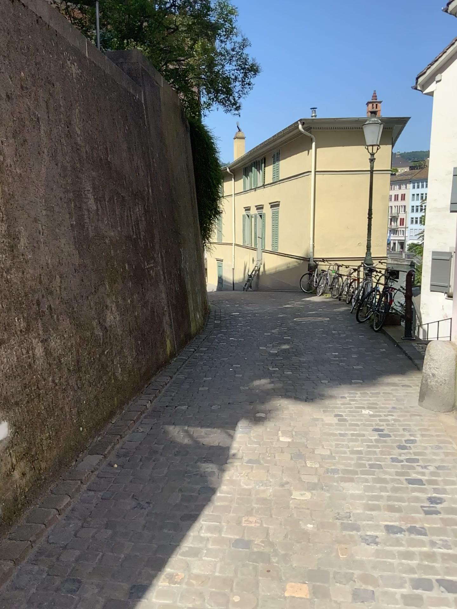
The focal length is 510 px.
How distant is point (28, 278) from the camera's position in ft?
9.26

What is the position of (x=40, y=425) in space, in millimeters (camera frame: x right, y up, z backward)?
(-1032, -673, -2768)

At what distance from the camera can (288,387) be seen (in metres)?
4.91

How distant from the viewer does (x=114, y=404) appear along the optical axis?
4086mm

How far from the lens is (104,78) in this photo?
4586 millimetres

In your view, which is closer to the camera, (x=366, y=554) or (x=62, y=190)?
(x=366, y=554)

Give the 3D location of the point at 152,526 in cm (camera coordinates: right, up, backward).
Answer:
(-38, -111, -252)

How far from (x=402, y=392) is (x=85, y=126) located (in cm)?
352

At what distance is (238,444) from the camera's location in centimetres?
351

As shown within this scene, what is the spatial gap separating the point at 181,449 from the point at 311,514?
44.9 inches

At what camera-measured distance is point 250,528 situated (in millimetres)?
2480

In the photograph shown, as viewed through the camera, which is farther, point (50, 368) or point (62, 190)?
point (62, 190)

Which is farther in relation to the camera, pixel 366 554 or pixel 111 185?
pixel 111 185

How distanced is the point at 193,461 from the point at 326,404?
4.98 ft

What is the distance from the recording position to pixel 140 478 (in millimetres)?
3039

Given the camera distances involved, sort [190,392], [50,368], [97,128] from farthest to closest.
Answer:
1. [190,392]
2. [97,128]
3. [50,368]

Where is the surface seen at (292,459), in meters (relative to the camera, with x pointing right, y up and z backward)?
(0.41, -1.01, -3.26)

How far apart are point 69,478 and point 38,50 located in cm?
267

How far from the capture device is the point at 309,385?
4973mm

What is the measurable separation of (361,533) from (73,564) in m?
1.34

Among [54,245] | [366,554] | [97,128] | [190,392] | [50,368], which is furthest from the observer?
[190,392]

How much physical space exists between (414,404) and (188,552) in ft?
8.58

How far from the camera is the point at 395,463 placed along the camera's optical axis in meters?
3.15
